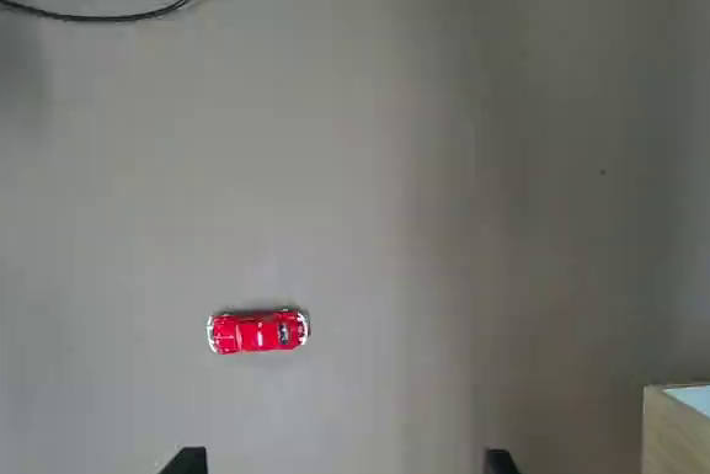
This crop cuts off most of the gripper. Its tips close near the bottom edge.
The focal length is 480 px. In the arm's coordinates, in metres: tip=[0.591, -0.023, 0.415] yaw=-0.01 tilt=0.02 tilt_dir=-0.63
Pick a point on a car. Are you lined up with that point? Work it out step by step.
Car: pixel (257, 334)
Going straight down, the gripper lands at: (365, 296)
Error right in the image ≈ -0.123 m
Error up in the image ≈ -0.040 m
Image right, in the arm's axes = (cos(yaw), sin(yaw)) = (cos(-0.01), sin(-0.01)) = (1.000, -0.010)
Image up, in the arm's axes = (-sin(yaw), cos(yaw)) = (0.010, 1.000)
Move = error right × image right + error up × image up = -0.123 × (1.000, -0.010) + (-0.040) × (0.010, 1.000) = (-0.123, -0.039) m
Goal = tip + move = (0.591, -0.023) + (-0.123, -0.039) = (0.468, -0.062) m
Distance to move = √((-0.123)² + (-0.039)²) = 0.129 m
Lined up (within 0.02 m)? 0.129 ≥ 0.02, so no
